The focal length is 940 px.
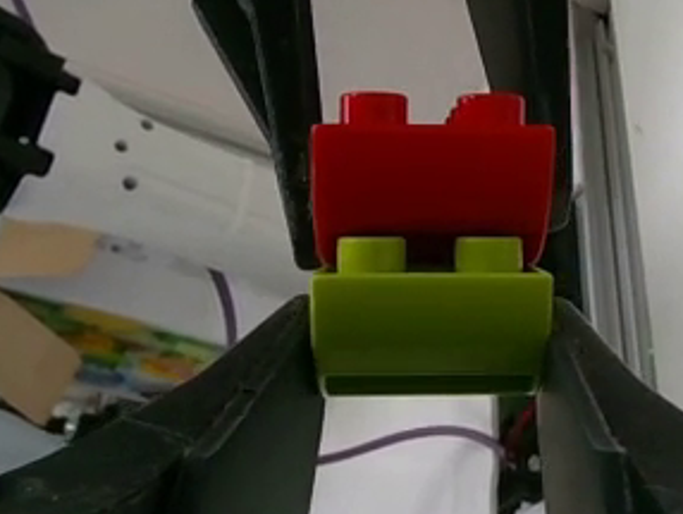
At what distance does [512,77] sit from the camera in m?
0.157

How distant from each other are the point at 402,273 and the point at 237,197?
0.372 metres

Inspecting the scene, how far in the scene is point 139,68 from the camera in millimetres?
839

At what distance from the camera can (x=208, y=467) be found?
0.085 meters

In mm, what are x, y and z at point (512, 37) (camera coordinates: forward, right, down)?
(153, 28, -37)

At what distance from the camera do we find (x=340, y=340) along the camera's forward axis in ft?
0.407

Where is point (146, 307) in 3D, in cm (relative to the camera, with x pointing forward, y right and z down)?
(90.9, -17.8, 4.5)

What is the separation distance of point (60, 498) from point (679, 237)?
50.0cm

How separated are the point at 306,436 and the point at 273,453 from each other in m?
0.021

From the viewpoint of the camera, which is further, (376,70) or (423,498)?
(376,70)

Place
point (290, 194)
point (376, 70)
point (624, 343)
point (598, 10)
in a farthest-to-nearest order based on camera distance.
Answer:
point (376, 70), point (598, 10), point (624, 343), point (290, 194)

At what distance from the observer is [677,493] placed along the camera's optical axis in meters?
0.072

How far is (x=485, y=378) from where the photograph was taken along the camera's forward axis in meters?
0.126

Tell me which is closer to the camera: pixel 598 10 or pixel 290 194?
pixel 290 194

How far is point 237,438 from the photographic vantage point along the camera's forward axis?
94 mm

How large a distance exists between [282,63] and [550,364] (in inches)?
2.47

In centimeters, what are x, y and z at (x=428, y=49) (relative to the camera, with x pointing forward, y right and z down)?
(81.2, 7.7, -18.2)

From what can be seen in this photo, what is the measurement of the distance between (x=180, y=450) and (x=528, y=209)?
0.191 ft

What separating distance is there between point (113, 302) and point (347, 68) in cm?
30.3

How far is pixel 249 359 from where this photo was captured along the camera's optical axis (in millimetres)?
115

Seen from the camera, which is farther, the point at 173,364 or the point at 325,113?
the point at 173,364

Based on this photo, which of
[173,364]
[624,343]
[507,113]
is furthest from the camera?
[173,364]

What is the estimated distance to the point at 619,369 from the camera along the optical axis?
10.7 cm
